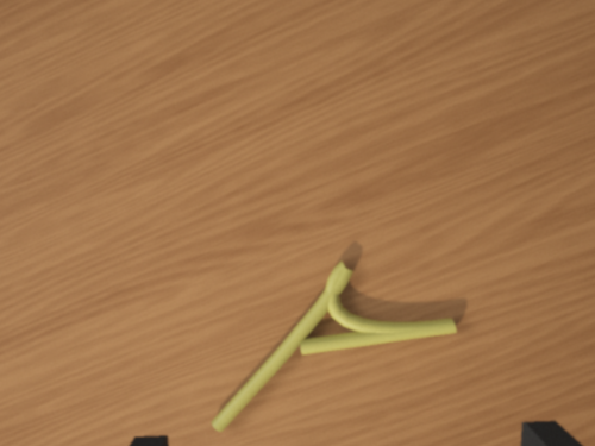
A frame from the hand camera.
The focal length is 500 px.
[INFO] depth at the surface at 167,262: 21.5 cm
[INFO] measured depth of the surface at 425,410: 19.8 cm
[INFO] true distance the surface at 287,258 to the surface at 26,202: 12.1 cm
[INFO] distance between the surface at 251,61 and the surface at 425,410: 16.4 cm
